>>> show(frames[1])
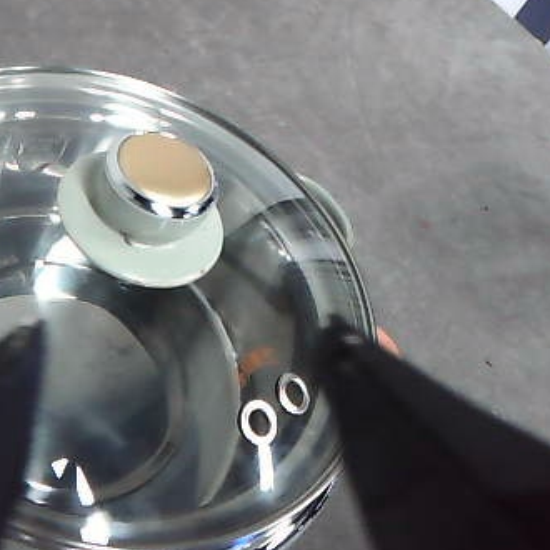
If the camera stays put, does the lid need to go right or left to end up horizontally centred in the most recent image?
Right

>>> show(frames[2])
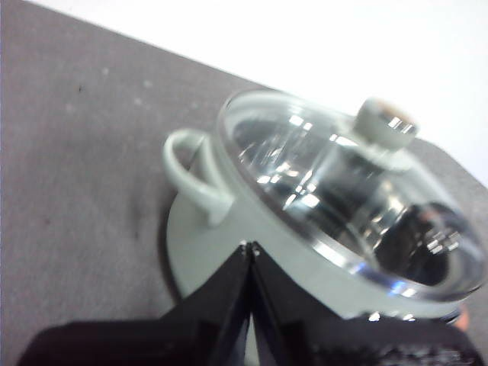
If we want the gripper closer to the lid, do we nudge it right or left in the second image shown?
Right

